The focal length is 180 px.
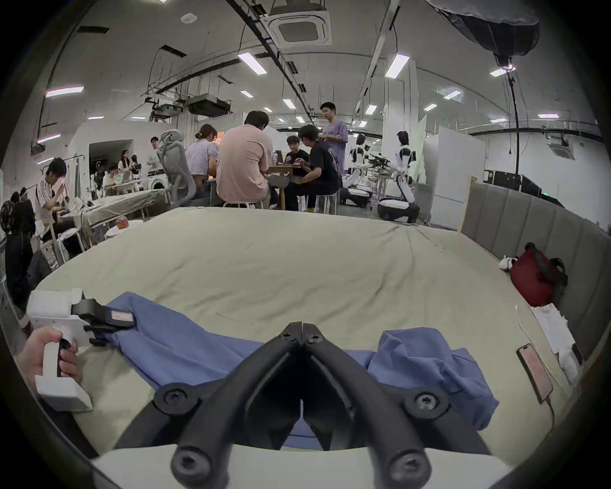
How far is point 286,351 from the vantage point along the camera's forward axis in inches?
3.06

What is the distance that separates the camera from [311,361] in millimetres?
76

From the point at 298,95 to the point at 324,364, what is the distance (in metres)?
7.591

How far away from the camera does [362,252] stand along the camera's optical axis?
1.885 ft

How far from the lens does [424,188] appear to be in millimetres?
2862

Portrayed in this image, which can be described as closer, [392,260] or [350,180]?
[392,260]

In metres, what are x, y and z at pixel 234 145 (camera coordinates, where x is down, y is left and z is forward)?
(-0.766, 0.551, 1.197)

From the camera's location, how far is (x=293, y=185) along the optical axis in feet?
6.657

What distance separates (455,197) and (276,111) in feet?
24.812

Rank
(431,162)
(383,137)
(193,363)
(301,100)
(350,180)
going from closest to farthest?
(193,363) → (431,162) → (350,180) → (383,137) → (301,100)

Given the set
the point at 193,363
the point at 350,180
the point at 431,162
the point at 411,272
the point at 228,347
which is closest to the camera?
the point at 193,363

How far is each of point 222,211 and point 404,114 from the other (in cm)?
616.1

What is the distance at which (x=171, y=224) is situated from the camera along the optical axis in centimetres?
76.1

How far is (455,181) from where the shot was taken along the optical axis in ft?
7.338

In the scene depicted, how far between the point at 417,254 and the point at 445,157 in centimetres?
287.1

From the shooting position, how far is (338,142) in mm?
2000

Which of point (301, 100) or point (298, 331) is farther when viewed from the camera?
point (301, 100)

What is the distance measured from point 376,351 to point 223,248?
1.680 ft

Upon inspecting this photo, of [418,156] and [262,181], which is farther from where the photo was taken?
[418,156]

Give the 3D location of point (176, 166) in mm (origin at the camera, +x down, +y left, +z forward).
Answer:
(-705, 1160, 1268)

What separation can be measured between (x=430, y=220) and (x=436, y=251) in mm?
2672

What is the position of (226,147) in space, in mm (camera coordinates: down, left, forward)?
(-767, 618, 1207)

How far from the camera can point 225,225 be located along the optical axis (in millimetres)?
768
